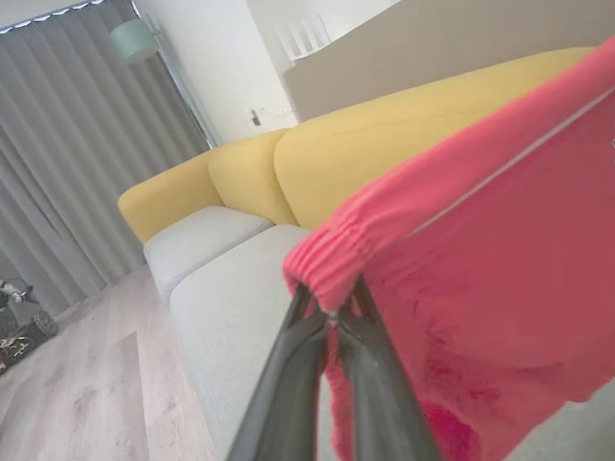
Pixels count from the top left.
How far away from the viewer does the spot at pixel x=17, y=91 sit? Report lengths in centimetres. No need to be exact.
285 centimetres.
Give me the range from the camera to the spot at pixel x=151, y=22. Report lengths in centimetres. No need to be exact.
298 centimetres.
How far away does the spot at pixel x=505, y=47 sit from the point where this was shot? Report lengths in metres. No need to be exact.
0.77 metres.
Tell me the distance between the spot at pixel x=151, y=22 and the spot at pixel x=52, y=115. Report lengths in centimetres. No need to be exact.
110 centimetres.
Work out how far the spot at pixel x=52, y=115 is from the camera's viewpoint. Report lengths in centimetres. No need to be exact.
296 centimetres.
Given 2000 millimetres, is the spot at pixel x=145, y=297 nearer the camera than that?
No.
